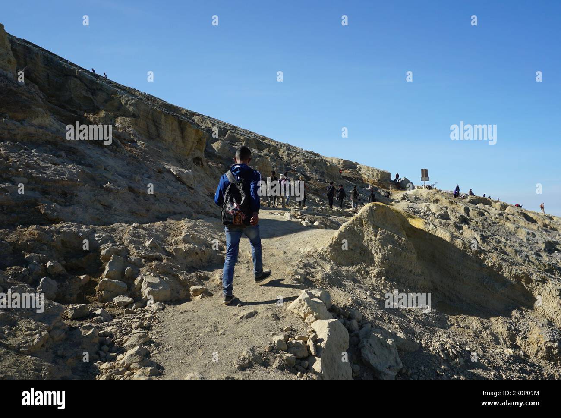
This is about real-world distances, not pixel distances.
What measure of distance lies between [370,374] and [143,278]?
3.52 m

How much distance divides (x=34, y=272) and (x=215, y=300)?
255cm

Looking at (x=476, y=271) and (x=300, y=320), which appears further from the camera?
(x=476, y=271)

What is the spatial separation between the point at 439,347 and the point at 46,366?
16.2 ft

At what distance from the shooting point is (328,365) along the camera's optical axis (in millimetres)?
4027

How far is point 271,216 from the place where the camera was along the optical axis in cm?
1180

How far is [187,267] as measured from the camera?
6.54 meters

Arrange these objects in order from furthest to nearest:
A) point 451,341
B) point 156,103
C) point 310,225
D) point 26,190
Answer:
point 156,103 > point 310,225 > point 26,190 > point 451,341

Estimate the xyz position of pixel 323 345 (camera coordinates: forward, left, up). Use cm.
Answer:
(411, -49, -156)

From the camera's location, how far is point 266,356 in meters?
3.94

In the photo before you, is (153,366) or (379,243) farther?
(379,243)

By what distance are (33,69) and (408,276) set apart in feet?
46.2

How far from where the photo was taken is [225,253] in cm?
735

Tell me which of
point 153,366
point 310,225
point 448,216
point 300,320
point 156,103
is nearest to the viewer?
point 153,366

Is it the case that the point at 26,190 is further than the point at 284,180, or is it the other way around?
the point at 284,180

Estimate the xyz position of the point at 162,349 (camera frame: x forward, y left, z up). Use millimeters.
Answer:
(4035, 1314, -1572)

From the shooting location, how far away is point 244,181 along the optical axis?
535 cm

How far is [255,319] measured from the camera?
4.67 metres

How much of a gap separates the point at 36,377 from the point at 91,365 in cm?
51

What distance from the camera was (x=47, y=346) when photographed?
12.6ft

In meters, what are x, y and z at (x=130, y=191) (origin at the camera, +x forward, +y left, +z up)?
(8.72, 3.62, 0.43)

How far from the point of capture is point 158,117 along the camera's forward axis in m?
14.4

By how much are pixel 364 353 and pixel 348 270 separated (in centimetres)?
230
